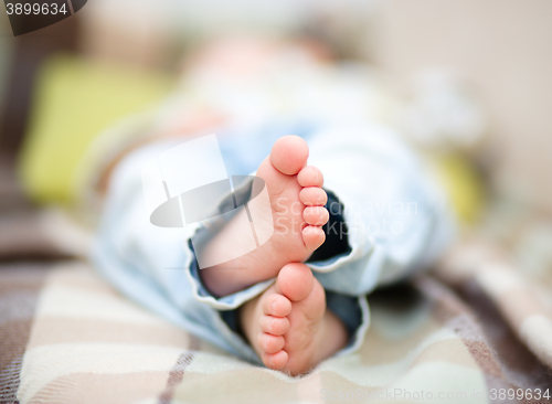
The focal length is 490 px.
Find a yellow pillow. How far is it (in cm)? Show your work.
Location: (77, 118)
Opposite edges: (23, 185), (124, 67)
Size in the image = √((124 − 23)² + (185 − 67)²) = 155 px
Real size ≈ 16.0 cm
Depth = focal length × real size ÷ size in the image = 490 × 16.0 ÷ 155 = 50.6 cm
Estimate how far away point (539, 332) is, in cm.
24.0
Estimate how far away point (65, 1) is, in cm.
26.7
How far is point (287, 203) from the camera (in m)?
0.193
